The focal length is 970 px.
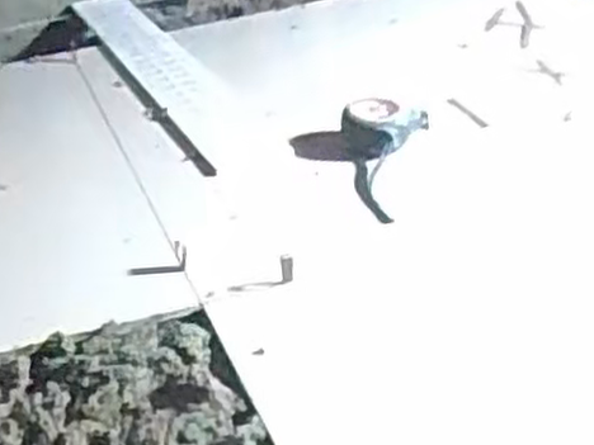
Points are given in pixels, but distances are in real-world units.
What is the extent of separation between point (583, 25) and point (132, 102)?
0.499 metres

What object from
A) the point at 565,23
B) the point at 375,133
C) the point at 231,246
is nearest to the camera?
the point at 231,246

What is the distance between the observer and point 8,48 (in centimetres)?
125.5

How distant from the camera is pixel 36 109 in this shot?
104.2 cm

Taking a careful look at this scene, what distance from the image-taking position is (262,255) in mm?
717

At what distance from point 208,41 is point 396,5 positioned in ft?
0.741

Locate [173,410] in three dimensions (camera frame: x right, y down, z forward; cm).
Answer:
(-7.6, 11.5, 58.6)

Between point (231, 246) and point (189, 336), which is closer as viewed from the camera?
point (189, 336)

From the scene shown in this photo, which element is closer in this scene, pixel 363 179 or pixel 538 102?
pixel 363 179

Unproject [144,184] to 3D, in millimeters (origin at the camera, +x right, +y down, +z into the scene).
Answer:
(-143, -36, 894)

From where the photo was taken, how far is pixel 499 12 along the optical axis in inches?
43.39

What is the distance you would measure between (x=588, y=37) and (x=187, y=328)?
62.9 cm

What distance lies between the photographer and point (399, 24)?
43.62 inches

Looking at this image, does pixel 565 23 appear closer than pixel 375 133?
No

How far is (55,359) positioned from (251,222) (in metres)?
0.214

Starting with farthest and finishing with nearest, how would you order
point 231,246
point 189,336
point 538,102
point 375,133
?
point 538,102
point 375,133
point 231,246
point 189,336

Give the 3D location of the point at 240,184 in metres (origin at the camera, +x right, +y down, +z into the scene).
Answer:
(-0.049, -0.033, 0.830)

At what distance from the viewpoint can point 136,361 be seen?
2.037ft

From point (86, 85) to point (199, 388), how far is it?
0.541 m

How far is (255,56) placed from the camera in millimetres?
1124

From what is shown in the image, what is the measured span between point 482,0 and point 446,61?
15.9 centimetres

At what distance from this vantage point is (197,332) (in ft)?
2.111

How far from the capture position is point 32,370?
624mm
